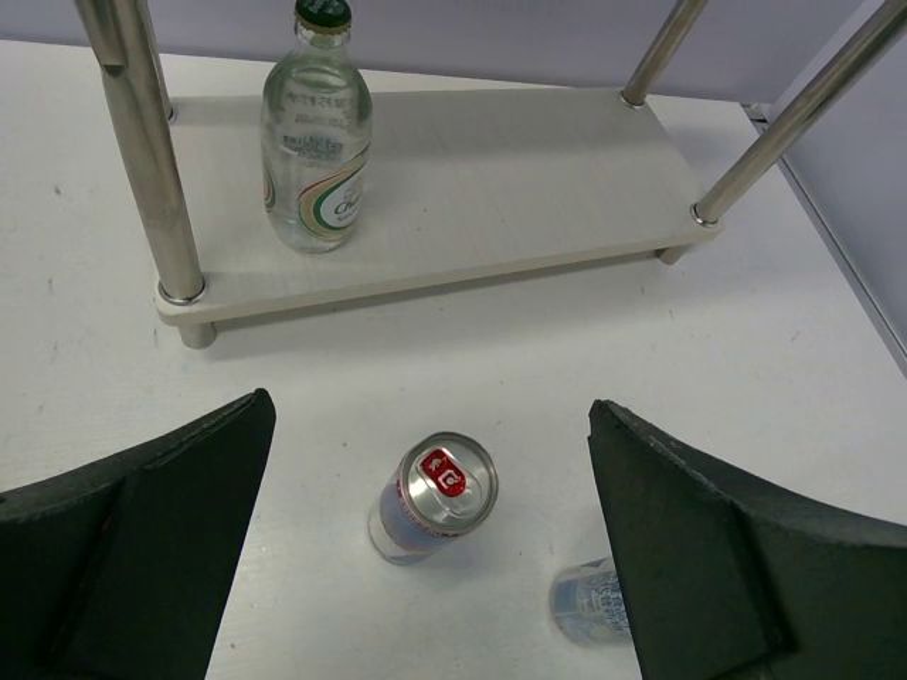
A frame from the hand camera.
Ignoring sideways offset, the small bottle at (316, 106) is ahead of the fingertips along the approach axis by 21 cm.
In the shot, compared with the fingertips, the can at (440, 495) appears lower.
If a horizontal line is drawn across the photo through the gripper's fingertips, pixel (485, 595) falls below it.
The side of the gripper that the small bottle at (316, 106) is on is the left.
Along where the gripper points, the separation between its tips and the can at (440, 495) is 4 cm.
